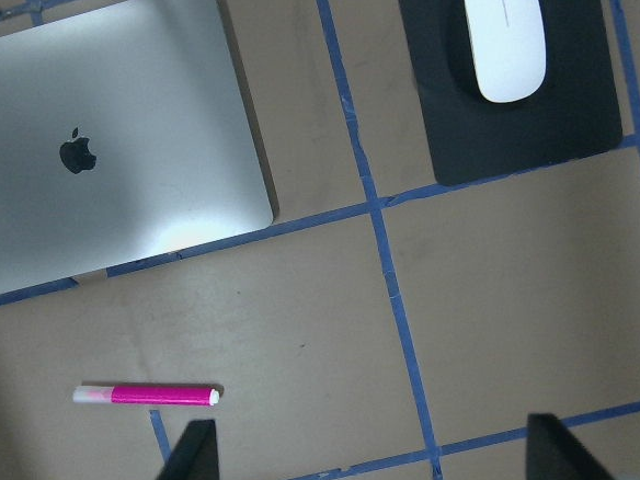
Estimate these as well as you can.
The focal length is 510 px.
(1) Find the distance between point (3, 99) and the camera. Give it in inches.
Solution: 18in
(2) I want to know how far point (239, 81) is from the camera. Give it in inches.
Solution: 17in
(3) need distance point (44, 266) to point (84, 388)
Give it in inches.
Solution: 5in
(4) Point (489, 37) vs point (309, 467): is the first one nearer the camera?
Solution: yes
